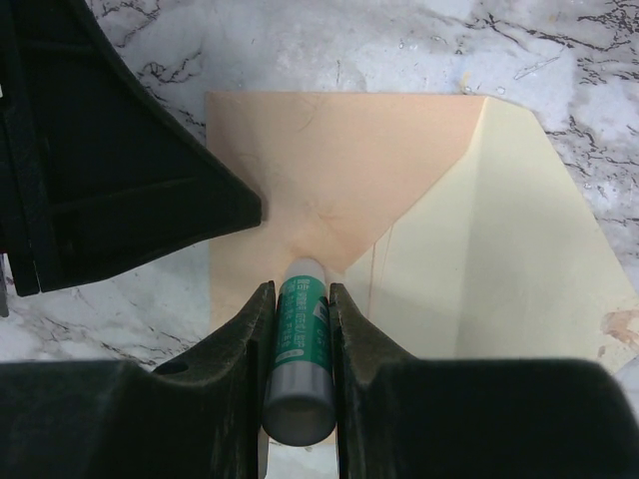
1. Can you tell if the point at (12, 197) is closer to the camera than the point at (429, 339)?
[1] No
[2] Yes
[2] Yes
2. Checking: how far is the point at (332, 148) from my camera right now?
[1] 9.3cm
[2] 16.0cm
[2] 16.0cm
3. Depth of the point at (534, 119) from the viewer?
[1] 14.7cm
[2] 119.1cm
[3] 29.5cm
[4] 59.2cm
[1] 14.7cm
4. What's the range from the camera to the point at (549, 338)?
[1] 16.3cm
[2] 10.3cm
[1] 16.3cm
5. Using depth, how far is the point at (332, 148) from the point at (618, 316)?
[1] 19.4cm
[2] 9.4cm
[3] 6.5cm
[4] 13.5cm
[4] 13.5cm
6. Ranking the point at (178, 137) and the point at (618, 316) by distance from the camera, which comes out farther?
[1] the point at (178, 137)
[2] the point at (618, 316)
[2] the point at (618, 316)
